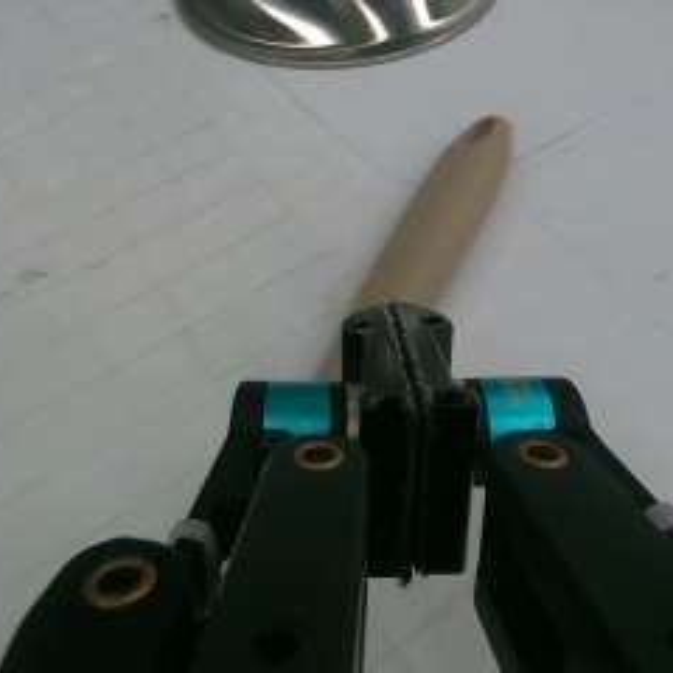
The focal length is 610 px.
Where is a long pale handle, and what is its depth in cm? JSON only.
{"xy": [450, 206], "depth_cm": 17.8}
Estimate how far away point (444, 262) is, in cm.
17.1
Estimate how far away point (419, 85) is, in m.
0.227
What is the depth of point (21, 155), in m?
0.219
